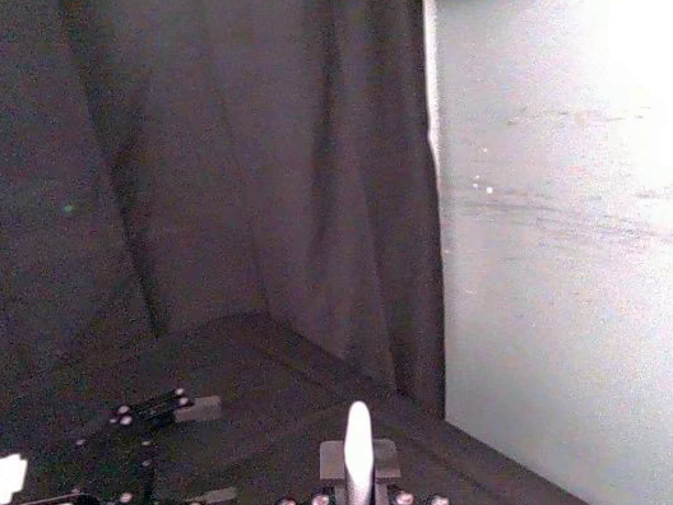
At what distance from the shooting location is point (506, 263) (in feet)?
2.548

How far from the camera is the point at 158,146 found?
713 millimetres

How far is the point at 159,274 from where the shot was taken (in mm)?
768

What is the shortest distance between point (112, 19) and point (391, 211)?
19.09 inches

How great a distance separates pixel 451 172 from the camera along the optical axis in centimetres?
82.0

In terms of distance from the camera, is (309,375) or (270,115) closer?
(309,375)

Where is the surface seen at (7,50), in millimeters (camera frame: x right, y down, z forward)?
(-400, -246, 601)

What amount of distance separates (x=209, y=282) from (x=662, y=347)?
64.1 centimetres

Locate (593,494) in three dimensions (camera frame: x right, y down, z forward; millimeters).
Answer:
(388, 365, 751)

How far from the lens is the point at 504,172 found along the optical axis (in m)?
0.743

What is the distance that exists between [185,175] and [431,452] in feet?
1.681

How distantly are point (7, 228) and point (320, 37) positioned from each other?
1.675ft

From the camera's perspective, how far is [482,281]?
2.702 ft

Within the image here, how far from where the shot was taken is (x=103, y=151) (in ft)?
2.231

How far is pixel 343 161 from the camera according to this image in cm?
81.3

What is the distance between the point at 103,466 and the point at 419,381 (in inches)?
26.56

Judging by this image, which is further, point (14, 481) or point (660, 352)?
point (660, 352)

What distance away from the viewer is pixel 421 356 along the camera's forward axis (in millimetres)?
888

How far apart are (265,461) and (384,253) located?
45.0cm

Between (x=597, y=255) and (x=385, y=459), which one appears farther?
(x=597, y=255)

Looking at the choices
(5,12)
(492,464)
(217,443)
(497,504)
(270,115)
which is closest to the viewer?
(497,504)

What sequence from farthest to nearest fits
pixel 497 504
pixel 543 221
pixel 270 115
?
pixel 270 115 → pixel 543 221 → pixel 497 504

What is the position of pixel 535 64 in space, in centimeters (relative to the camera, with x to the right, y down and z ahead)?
(26.0, -24.5, 66.6)
